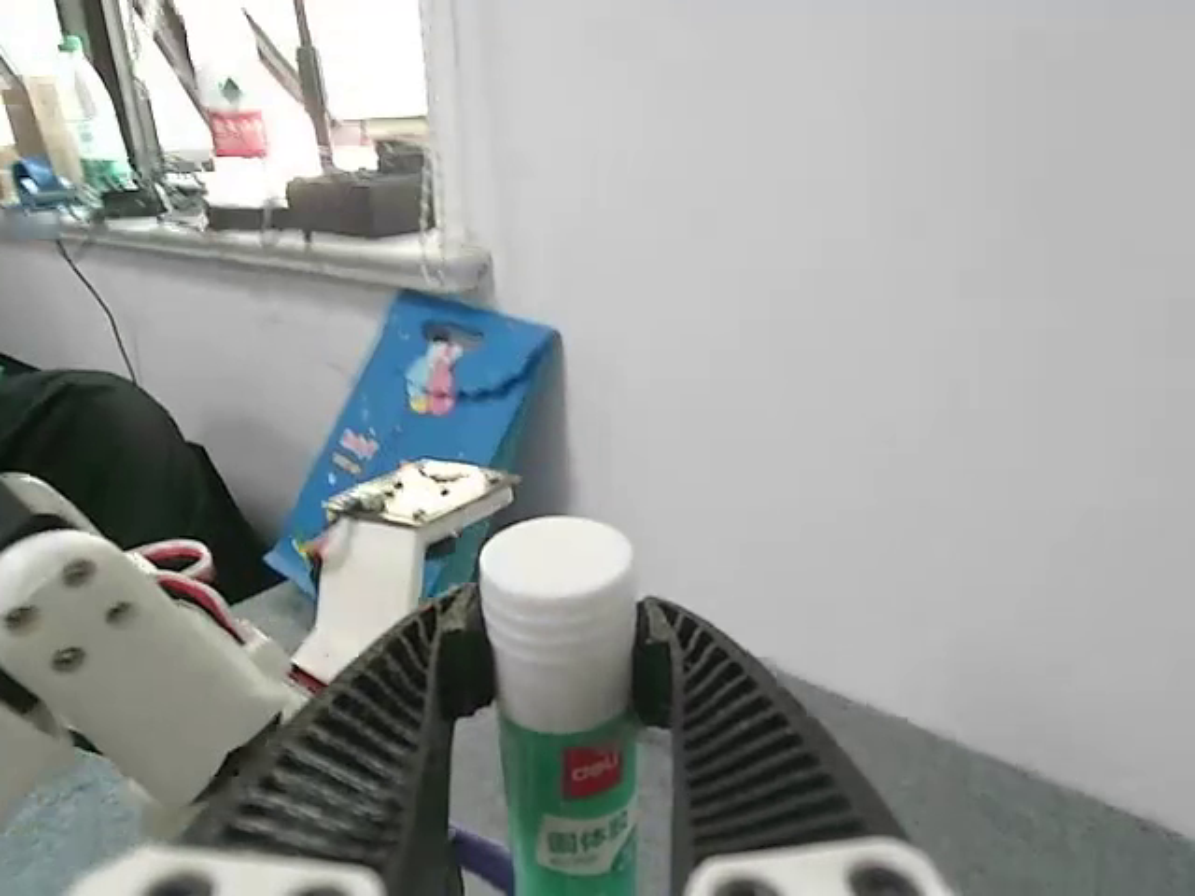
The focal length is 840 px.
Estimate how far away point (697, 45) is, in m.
0.525
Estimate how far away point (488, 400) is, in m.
0.663
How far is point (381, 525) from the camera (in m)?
0.211
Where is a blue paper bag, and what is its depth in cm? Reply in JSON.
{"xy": [421, 420], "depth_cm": 69.7}
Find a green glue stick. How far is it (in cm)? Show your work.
Location: (555, 635)
Opposite edges: (497, 705), (632, 705)
Apparent size = 632 − 497 = 135 px
Actual size ≈ 1.9 cm
Distance from the camera = focal length × actual size ÷ apparent size = 840 × 1.9 ÷ 135 = 11.8 cm
